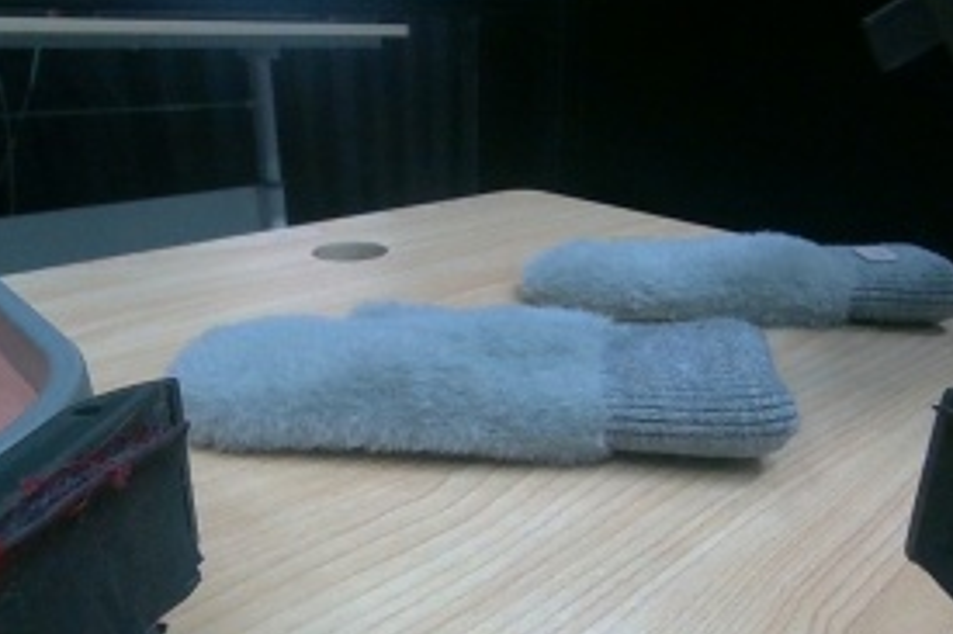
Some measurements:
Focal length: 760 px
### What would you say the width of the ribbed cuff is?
5.9 cm.

